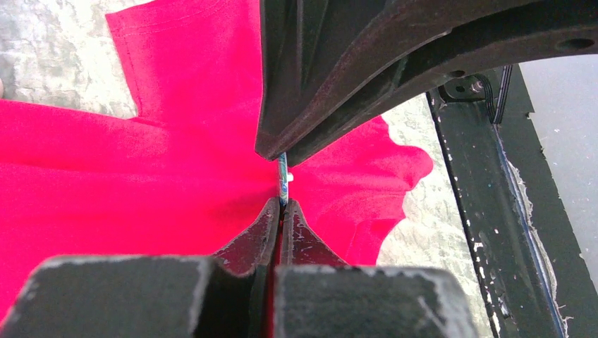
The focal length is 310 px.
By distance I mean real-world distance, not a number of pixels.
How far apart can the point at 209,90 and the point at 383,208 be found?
6.53 inches

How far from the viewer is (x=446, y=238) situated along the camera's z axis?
0.261 m

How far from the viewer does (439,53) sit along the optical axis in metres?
0.094

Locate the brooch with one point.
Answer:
(283, 176)

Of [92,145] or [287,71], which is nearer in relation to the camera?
[287,71]

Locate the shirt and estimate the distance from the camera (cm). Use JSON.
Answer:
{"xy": [141, 162], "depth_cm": 20.7}

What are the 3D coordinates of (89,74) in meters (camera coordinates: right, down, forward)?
(-0.157, -0.073, 0.226)

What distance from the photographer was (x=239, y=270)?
0.068 metres

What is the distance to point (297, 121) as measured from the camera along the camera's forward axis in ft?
0.375

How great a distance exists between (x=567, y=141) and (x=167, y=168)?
39.6 centimetres

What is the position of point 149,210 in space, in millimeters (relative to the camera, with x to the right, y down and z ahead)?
(-99, 26, 201)

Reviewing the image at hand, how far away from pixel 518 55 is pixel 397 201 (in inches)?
6.52

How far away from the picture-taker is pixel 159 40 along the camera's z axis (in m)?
0.244

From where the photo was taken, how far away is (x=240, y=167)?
22.3 centimetres

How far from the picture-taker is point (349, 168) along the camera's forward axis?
0.237 metres

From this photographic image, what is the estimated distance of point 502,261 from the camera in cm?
26.8

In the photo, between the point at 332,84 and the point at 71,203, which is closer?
the point at 332,84

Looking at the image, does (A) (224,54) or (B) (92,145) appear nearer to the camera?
(B) (92,145)

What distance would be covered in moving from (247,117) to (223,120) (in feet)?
0.064
